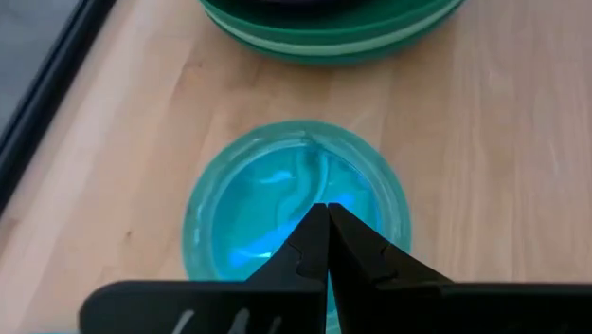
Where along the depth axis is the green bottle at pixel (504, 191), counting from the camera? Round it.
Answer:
Green bottle not visible
Give the pixel coordinates of a blue plate.
Answer:
(296, 200)
How far apart, point to point, are the spot at pixel (28, 287) and the spot at pixel (225, 181)? Round it.
Answer:
7 inches
How far away from the viewer does the spot at pixel (547, 60) sit? Round it.
Answer:
9 inches
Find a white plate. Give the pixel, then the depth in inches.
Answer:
Not in view
